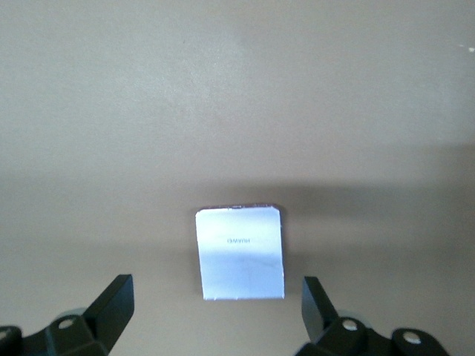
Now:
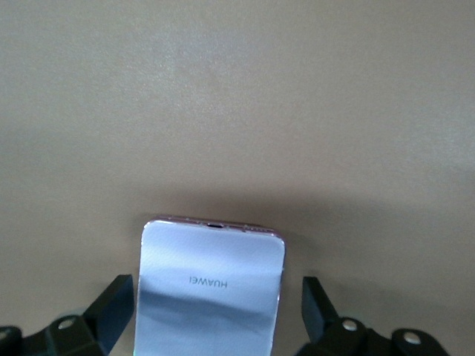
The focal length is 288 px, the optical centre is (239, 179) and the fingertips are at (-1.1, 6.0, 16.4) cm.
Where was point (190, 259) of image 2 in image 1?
[226, 229]
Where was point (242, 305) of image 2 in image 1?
[260, 251]
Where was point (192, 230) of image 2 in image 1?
[224, 212]
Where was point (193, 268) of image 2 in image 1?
[228, 234]
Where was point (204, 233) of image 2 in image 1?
[231, 213]
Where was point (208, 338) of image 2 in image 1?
[244, 274]
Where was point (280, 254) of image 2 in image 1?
[277, 217]
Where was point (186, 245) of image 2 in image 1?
[222, 221]
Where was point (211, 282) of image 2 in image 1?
[240, 241]
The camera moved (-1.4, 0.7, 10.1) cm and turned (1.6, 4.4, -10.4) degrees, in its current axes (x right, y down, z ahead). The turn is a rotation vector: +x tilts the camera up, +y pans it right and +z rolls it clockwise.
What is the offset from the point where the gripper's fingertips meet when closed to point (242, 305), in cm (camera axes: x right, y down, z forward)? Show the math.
Same point in image 1: (260, 251)
Lens distortion: small
With the camera's turn undone = (260, 251) rotated by (-1.6, -4.4, 10.4) degrees = (224, 260)
Parallax in y = 260 - 305 = -45 px
Pixels from centre = 260 - 179 = 81 px
Depth = (focal length * move down - pixels from centre * move ahead) / parallax = (288 * 0.7 - 81 * 10.1) / (-45) = (201.6 - 818.1) / (-45) = -616.5 / (-45) = 13.7 cm
Right of the camera = (x - centre x) * depth / focal length = (242 - 239) * 13.7 / 288 = 0.1 cm
Down from the camera = (y - centre y) * depth / focal length = (305 - 179) * 13.7 / 288 = 6.0 cm
From the fingertips = (right, down, depth) - fingertips = (0.1, 6.0, 13.7) - (-1.1, 6.0, 16.4) = (1.2, 0.0, -2.7) cm
Would the fingertips close on that exact spot? maybe
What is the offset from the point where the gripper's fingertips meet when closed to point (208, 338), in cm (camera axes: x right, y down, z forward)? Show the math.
Same point in image 1: (244, 274)
Lens distortion: small
With the camera's turn undone = (244, 274) rotated by (-1.6, -4.4, 10.4) degrees = (204, 281)
Parallax in y = 281 - 338 = -57 px
Pixels from centre = 281 - 179 = 102 px
Depth = (focal length * move down - pixels from centre * move ahead) / parallax = (288 * 0.7 - 102 * 10.1) / (-57) = (201.6 - 1030.2) / (-57) = -828.6 / (-57) = 14.5 cm
Right of the camera = (x - centre x) * depth / focal length = (208 - 239) * 14.5 / 288 = -1.6 cm
Down from the camera = (y - centre y) * depth / focal length = (338 - 179) * 14.5 / 288 = 8.0 cm
From the fingertips = (right, down, depth) - fingertips = (-1.6, 8.0, 14.5) - (-1.1, 6.0, 16.4) = (-0.5, 2.0, -1.9) cm
Would the fingertips close on that exact spot? no
